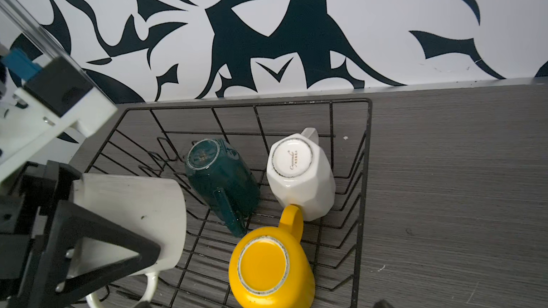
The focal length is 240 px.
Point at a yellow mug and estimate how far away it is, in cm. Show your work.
Location: (270, 273)
Endpoints: (228, 275), (307, 260)
Span in pixels = √((307 − 228)² + (275 − 260)²) = 80 px
True span ≈ 7.8 cm
Depth = focal length × true span ÷ span in pixels = 240 × 7.8 ÷ 80 = 23.4 cm
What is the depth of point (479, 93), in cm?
40.0
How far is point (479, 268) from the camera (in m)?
0.280
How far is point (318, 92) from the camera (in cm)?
54.6
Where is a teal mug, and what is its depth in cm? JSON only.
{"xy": [218, 174], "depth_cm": 30.1}
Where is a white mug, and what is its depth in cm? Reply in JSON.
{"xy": [299, 169], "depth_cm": 26.1}
